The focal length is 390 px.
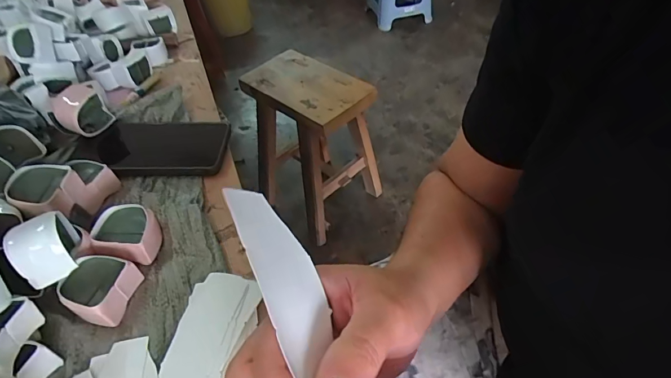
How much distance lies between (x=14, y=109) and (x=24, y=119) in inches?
0.61

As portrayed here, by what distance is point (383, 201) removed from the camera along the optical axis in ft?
4.22

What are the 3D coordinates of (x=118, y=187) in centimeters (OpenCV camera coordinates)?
(-22.1, -0.2, 39.8)

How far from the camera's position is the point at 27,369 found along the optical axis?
10.23 inches

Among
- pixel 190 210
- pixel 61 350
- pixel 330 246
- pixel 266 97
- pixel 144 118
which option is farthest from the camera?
pixel 330 246

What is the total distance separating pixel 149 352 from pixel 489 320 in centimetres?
30.1

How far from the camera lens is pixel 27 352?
26.2cm

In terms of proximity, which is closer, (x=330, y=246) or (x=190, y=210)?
(x=190, y=210)

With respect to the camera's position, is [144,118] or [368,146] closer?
[144,118]

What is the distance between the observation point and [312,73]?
1011mm

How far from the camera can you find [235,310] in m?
0.29

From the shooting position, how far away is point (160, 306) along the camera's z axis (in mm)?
305

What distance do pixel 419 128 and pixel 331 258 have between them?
0.65 m

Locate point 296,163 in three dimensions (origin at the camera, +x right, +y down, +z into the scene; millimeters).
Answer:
(-123, -82, 1240)

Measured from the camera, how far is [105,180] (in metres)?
0.38

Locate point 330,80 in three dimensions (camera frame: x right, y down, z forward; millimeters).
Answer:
(-12, -273, 984)

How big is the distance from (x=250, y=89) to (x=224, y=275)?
2.522 feet

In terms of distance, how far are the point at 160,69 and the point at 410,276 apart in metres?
0.51

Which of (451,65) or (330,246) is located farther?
(451,65)

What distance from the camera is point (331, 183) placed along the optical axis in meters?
1.13

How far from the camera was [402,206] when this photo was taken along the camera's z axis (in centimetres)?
126.8

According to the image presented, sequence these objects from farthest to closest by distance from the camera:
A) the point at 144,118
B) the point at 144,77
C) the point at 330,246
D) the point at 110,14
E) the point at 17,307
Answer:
the point at 330,246 → the point at 110,14 → the point at 144,77 → the point at 144,118 → the point at 17,307

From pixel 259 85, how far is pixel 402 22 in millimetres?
1284
